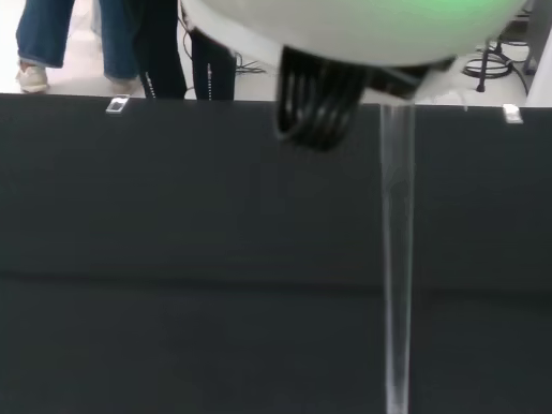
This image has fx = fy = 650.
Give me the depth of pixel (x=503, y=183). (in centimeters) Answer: 70.7 centimeters.
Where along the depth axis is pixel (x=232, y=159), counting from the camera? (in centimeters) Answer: 75.5 centimeters.
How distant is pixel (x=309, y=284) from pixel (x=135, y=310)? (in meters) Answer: 0.153 meters.
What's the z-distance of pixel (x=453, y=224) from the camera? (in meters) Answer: 0.653 meters.
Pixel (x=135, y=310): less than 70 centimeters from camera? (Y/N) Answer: Y.
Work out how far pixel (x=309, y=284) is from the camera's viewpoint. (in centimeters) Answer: 59.0 centimeters.
